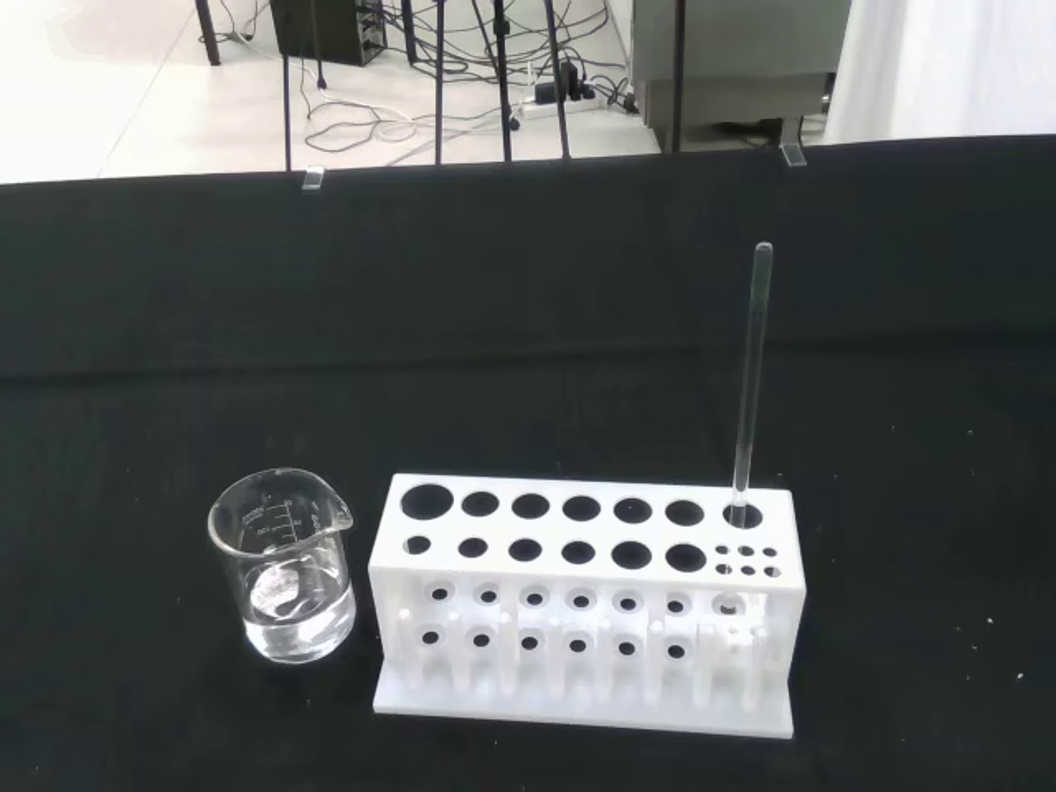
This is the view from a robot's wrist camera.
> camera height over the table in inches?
19.8
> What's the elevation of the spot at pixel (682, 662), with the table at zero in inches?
0.7
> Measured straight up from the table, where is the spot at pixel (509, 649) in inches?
1.4
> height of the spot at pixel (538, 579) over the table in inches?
3.4
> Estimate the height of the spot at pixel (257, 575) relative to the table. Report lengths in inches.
2.9
